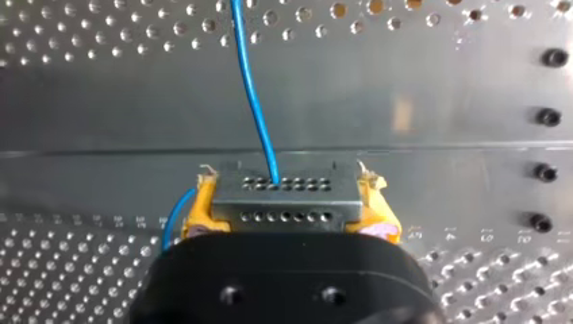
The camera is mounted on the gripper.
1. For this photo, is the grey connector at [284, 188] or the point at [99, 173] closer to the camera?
the grey connector at [284, 188]
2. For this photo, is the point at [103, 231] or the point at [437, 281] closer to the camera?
the point at [437, 281]
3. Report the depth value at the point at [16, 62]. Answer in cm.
roughly 32.3 centimetres
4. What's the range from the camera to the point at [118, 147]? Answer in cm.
roughly 32.0 centimetres
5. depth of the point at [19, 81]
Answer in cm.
roughly 32.7 centimetres
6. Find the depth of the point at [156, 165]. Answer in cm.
roughly 31.5 centimetres
